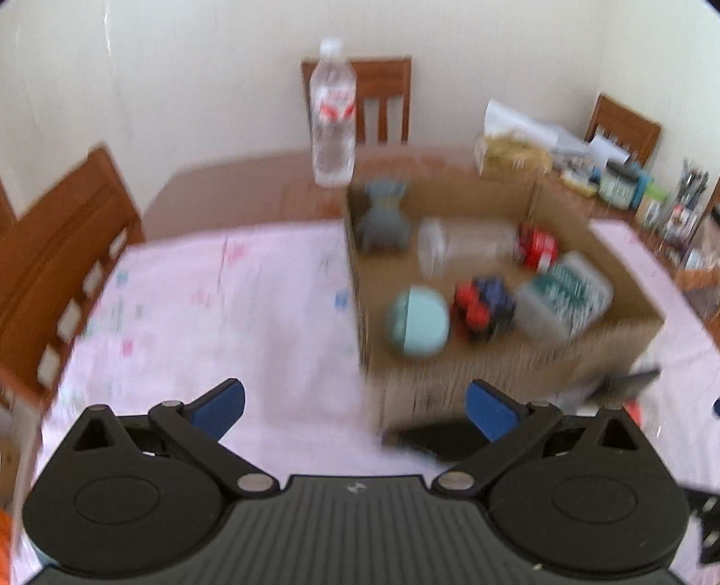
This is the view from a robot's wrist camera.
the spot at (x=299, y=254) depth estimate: 37.0 centimeters
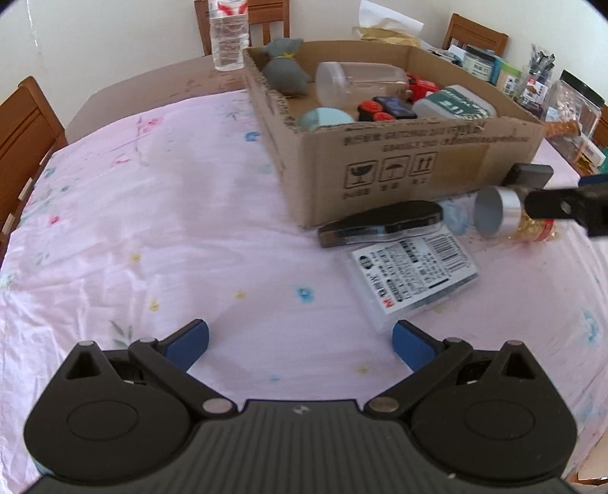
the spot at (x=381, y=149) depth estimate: 14.8 centimeters
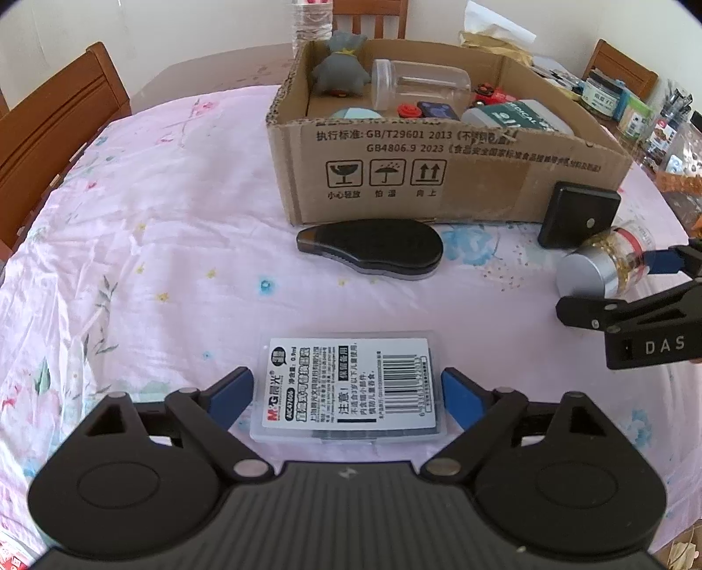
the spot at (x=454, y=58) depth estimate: 30.1 centimeters
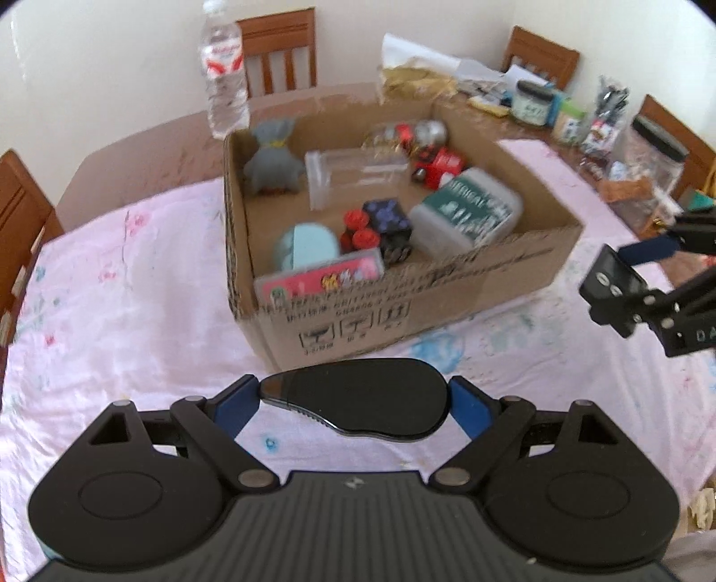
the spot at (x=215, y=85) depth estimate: 36.1 centimeters
